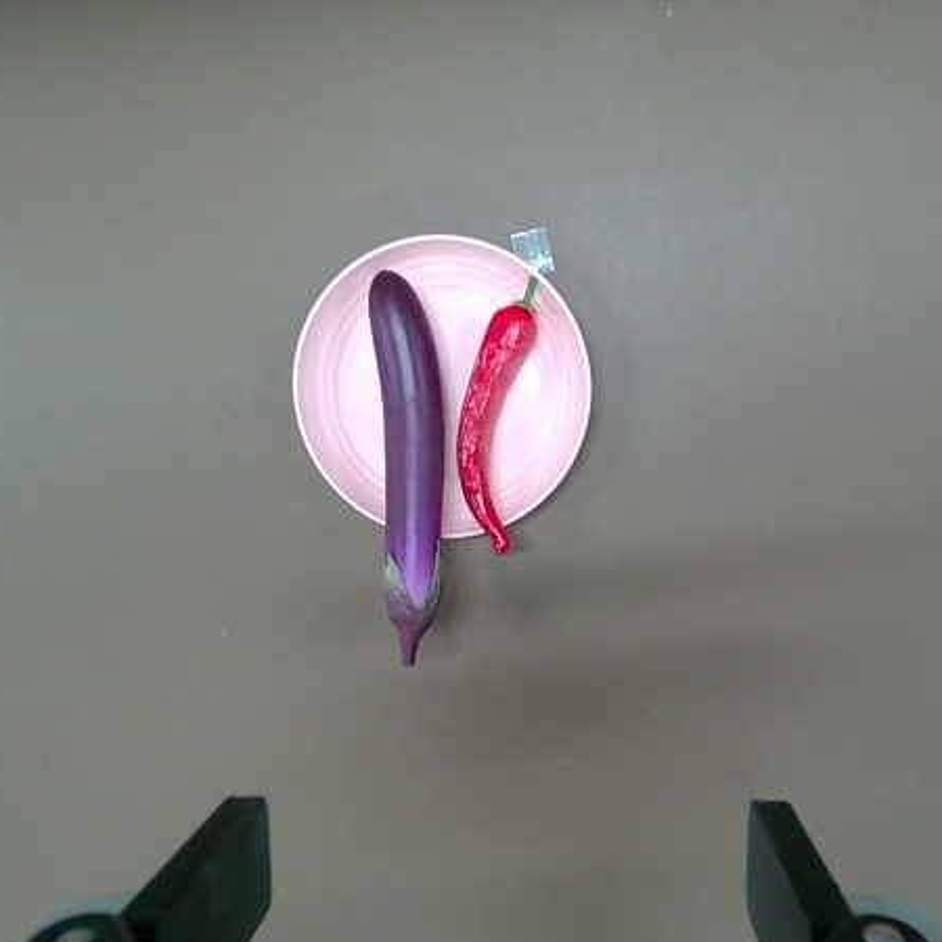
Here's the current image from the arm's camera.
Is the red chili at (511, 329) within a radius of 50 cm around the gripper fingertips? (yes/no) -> yes
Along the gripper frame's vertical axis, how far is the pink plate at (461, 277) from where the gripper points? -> 18.4 cm up
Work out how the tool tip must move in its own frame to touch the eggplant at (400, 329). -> 9.2 cm left, 14.5 cm up, 35.7 cm forward
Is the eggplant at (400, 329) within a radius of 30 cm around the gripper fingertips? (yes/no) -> no
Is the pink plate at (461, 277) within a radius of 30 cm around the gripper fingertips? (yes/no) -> no
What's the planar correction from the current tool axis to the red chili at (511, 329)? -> 2.3 cm left, 14.7 cm up
